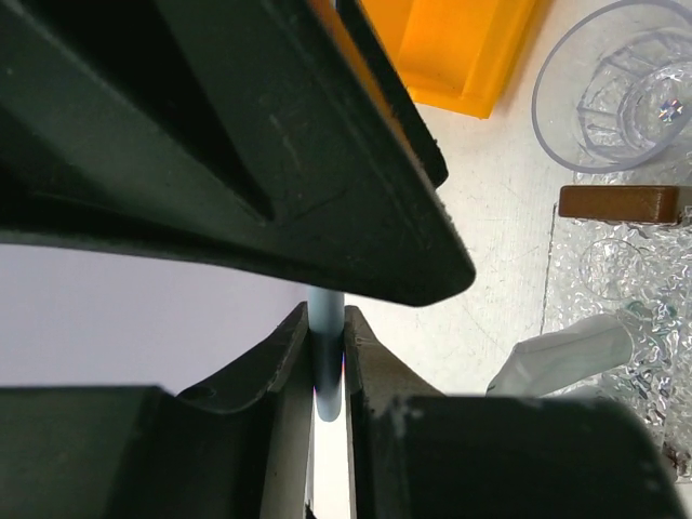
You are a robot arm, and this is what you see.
distance camera to point (x=70, y=163) (inches): 2.4
point (x=48, y=482) distance from lens (inches): 1.2
depth gap point (x=21, y=304) vs point (x=644, y=401) (inches): 8.3
point (x=406, y=309) camera distance (inches): 19.8
point-to-point distance point (x=70, y=163)–point (x=237, y=248) (inches): 1.1
